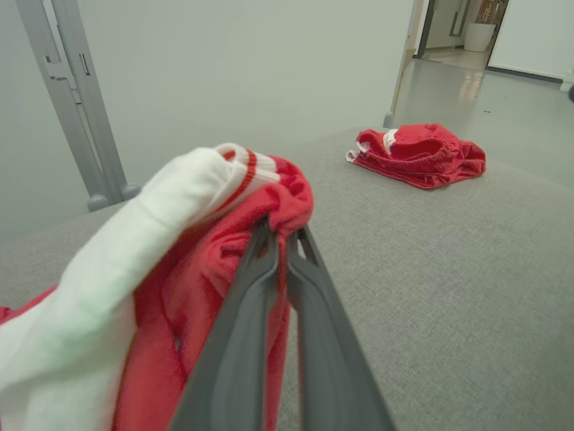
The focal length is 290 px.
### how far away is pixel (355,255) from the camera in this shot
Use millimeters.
273 millimeters

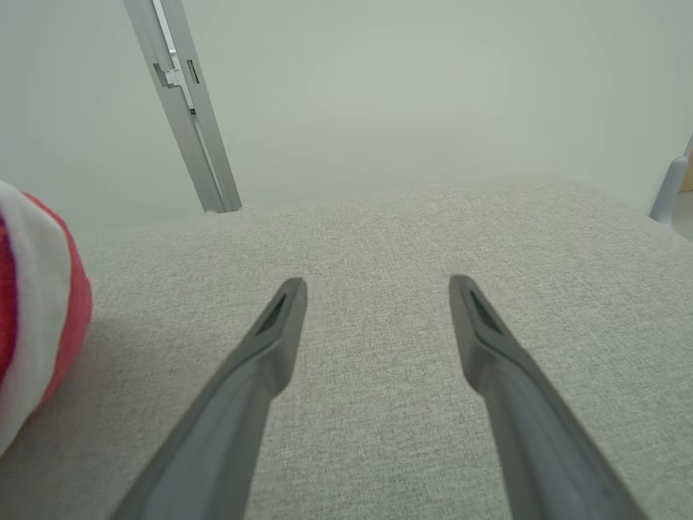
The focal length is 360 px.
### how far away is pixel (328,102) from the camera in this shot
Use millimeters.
615 millimeters

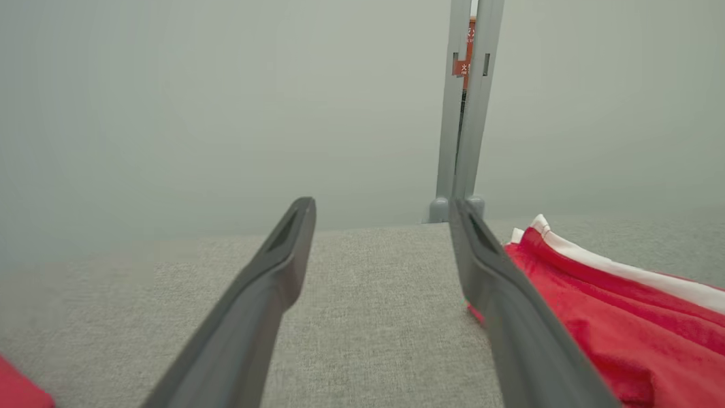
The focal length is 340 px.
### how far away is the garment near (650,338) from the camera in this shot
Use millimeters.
173 millimeters

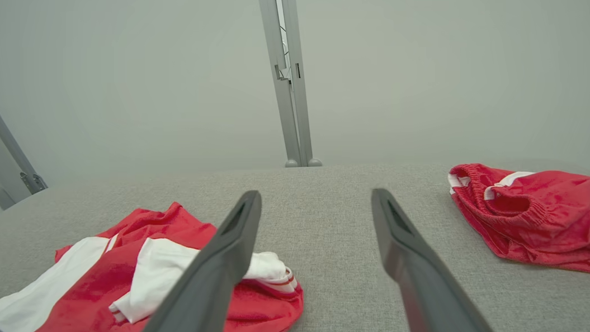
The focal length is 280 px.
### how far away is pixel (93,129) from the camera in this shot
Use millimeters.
889 millimeters

